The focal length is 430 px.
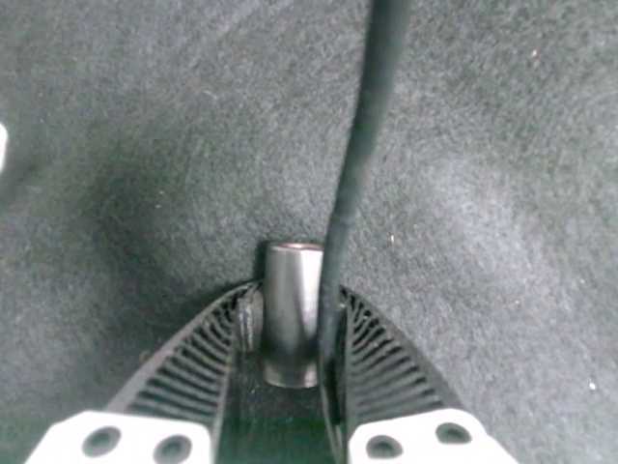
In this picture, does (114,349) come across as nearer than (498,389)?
No

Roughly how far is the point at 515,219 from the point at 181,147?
9.4 centimetres

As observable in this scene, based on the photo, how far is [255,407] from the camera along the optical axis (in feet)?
0.39

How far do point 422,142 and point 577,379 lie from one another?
6.9 centimetres

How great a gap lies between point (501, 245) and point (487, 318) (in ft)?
0.06

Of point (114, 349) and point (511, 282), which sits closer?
point (511, 282)

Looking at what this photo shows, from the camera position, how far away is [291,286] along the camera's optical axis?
0.356ft

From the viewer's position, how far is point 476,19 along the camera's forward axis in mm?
112

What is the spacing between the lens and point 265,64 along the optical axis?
0.12 meters

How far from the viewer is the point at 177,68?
0.13m

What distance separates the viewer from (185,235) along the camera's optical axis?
0.415ft

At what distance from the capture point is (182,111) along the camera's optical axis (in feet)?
0.42

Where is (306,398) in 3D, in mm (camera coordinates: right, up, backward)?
(-3, -45, -117)

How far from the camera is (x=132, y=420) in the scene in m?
0.07

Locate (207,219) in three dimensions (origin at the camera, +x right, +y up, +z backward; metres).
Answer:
(-0.032, 0.004, -0.125)
